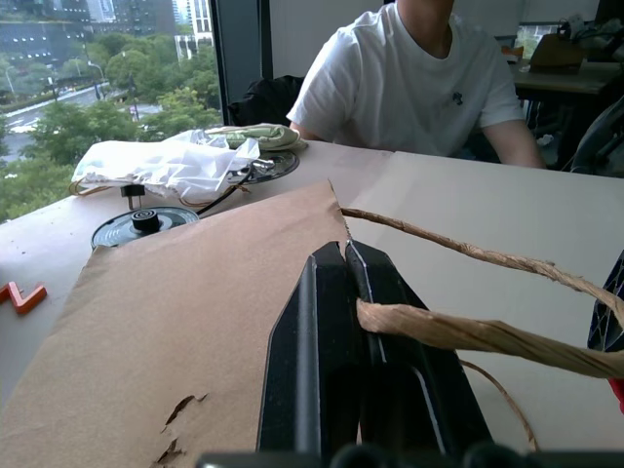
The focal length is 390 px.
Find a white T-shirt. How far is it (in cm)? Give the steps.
Position in the image: (375, 93)
Opposite edges: (314, 62), (519, 105)
Apparent size = sqrt((519 - 314)**2 + (105 - 62)**2) = 209 px
Real size ~ 45.2 cm
Distance from the camera = focal length * real size / apparent size = 390 * 45.2 / 209 = 84.3 cm
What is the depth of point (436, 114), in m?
0.83
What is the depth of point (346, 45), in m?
0.77
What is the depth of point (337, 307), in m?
0.07
